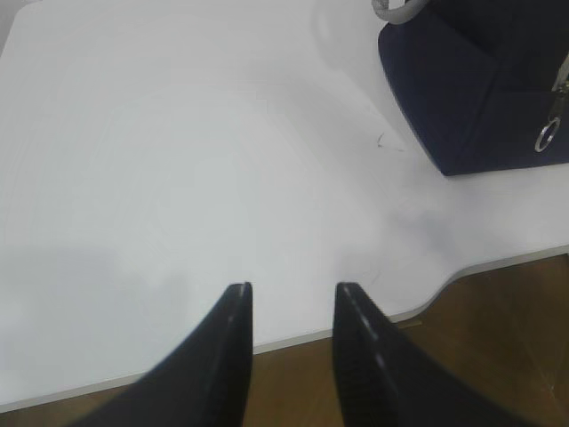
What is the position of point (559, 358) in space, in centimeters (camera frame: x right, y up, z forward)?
(56.3, -32.4, 90.3)

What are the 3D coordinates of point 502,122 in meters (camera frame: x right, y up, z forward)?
(0.170, 0.061, 0.345)

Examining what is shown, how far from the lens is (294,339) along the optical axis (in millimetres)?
331

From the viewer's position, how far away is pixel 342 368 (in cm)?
10.4

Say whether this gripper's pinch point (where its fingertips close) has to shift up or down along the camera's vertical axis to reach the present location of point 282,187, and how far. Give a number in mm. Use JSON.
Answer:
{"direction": "up", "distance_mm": 44}

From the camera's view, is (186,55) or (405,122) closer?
(405,122)

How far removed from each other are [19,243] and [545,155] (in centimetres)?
47.6

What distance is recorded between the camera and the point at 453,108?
14.44 inches

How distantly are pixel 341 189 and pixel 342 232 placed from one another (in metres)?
0.05

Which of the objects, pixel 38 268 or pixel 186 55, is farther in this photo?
pixel 186 55

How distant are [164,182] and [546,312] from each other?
892 mm

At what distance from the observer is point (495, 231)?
36.9cm

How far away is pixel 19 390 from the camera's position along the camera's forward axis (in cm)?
32.4

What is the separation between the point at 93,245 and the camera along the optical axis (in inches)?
15.56

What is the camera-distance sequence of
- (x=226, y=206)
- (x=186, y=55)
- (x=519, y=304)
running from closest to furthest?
(x=226, y=206) → (x=186, y=55) → (x=519, y=304)

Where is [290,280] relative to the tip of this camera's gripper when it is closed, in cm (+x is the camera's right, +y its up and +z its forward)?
(0.2, -3.4, 23.7)

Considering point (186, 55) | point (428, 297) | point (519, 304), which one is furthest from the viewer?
point (519, 304)

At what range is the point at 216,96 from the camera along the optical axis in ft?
1.66

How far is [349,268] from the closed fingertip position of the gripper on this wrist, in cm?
24.6

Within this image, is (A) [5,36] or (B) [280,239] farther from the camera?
(A) [5,36]

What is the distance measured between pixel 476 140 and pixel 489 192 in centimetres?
6.0

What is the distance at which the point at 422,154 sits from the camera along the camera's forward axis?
1.399ft

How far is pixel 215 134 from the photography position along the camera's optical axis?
0.47 m

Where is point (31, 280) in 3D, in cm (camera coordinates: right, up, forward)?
(-21.7, -6.9, 37.8)

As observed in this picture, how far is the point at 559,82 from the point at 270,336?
28.3cm

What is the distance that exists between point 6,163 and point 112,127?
0.371 ft

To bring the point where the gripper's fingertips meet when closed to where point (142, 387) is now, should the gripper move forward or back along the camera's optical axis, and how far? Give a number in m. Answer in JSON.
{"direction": "back", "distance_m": 0.049}
